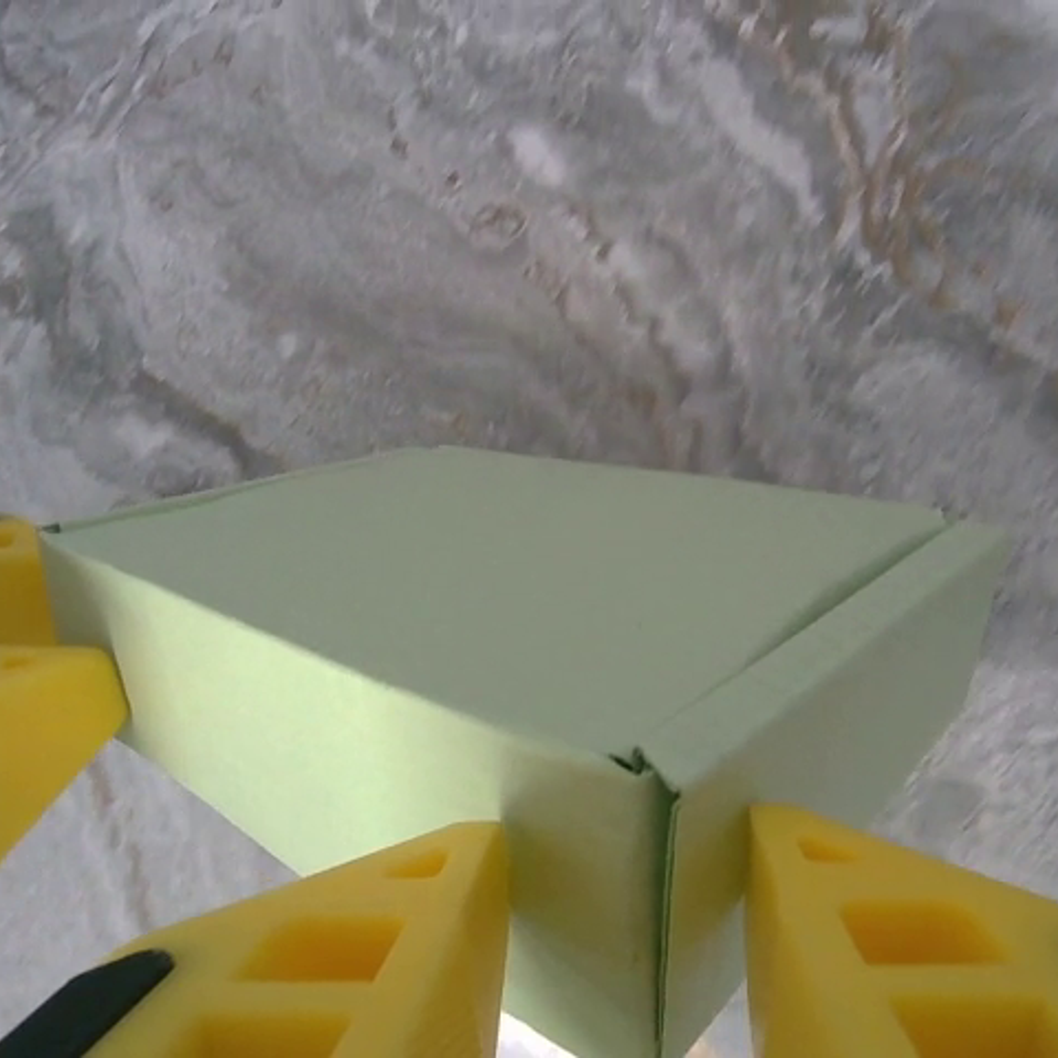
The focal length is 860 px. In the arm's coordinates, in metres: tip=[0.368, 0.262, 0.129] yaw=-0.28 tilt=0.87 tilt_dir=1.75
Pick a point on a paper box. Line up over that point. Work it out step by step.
Paper box: at (378, 651)
Where the gripper would land: (618, 855)
Error right in the image ~ -0.031 m
Error up in the image ~ 0.025 m
Image right, in the arm's axes = (cos(yaw), sin(yaw)) = (cos(-0.28), sin(-0.28)) = (0.961, -0.276)
Image up, in the arm's axes = (-sin(yaw), cos(yaw)) = (0.276, 0.961)
Move = error right * image right + error up * image up = -0.031 * (0.961, -0.276) + 0.025 * (0.276, 0.961) = (-0.023, 0.033) m
Goal = tip + move = (0.368, 0.262) + (-0.023, 0.033) = (0.345, 0.295) m
Distance to move = sqrt((-0.023)**2 + 0.033**2) = 0.040 m
Already lined up (within 0.02 m)? 0.040 >= 0.02, so no
